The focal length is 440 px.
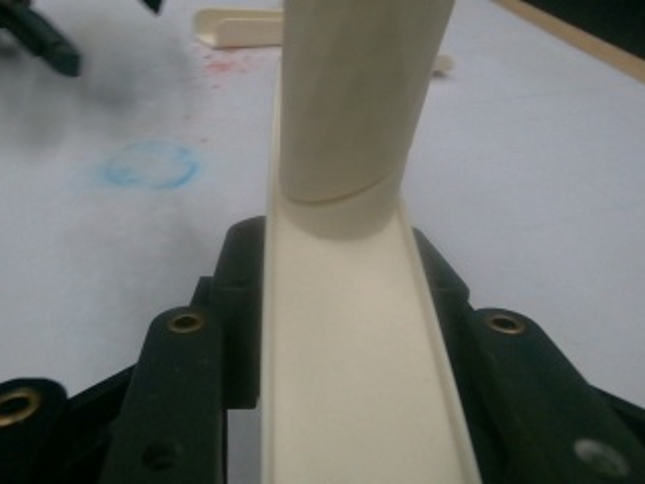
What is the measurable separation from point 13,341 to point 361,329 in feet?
0.471

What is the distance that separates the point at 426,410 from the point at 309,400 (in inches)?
0.69

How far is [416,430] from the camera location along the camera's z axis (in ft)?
0.212

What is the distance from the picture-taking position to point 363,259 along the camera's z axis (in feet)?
0.285

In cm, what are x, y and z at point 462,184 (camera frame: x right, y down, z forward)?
(7.7, -3.2, 25.1)

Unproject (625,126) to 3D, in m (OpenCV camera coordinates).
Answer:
(0.210, -0.081, 0.321)

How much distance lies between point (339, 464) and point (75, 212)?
191 millimetres

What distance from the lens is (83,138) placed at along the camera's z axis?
24.4 cm

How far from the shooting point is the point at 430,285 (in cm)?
8.6

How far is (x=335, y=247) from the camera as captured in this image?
0.089 meters

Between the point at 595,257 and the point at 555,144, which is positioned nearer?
the point at 595,257

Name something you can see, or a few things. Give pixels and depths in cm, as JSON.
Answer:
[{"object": "brush", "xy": [353, 353], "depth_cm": 7.3}]

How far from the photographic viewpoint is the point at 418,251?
8.9cm

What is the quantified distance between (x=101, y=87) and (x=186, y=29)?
11.9 centimetres

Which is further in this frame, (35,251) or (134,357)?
(35,251)

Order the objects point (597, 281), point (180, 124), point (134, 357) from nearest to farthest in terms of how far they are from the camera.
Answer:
point (134, 357) → point (597, 281) → point (180, 124)

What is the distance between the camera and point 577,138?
30.1 centimetres

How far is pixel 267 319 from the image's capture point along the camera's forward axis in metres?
0.076
